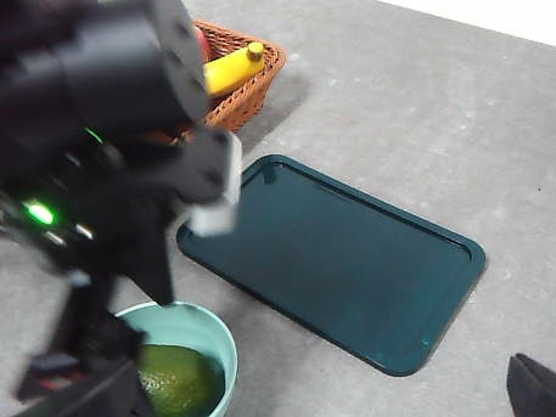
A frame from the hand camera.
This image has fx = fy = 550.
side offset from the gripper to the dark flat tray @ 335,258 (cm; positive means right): 1.3
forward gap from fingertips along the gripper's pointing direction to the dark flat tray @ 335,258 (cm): 37.2
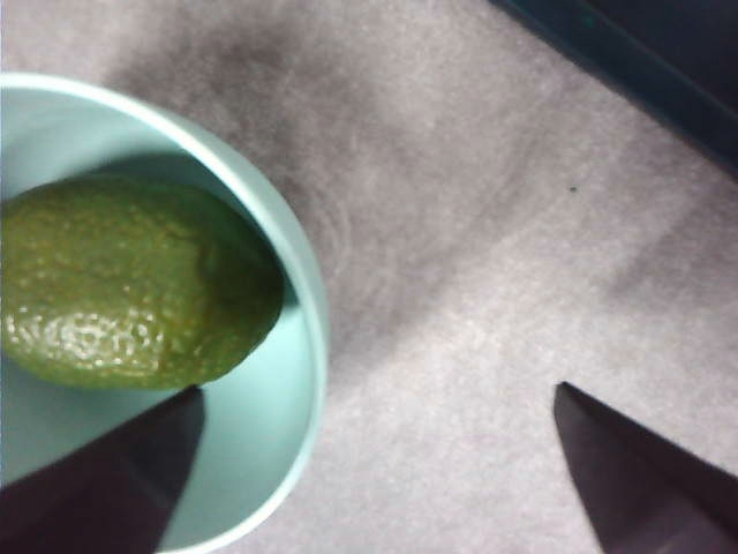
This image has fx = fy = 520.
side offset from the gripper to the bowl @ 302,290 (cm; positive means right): -1.6
